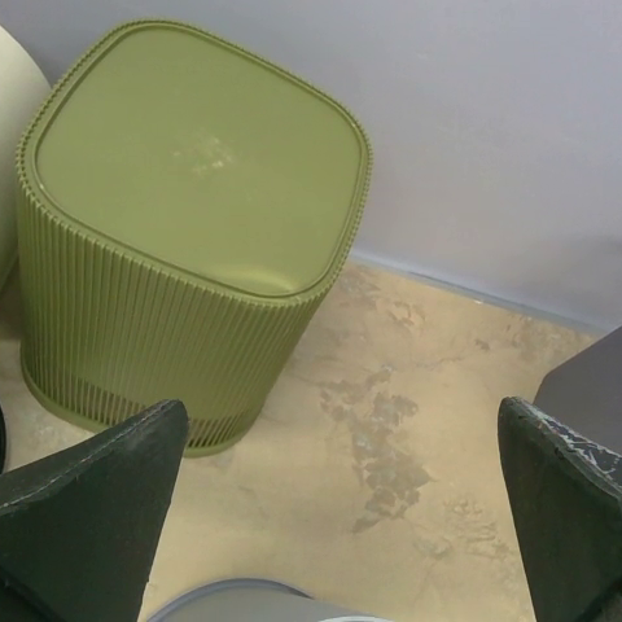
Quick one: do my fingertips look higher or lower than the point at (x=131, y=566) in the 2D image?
higher
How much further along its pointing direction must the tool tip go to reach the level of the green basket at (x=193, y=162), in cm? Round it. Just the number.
22
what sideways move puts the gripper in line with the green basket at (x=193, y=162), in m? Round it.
0.10 to the left
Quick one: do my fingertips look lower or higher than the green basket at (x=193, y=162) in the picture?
lower
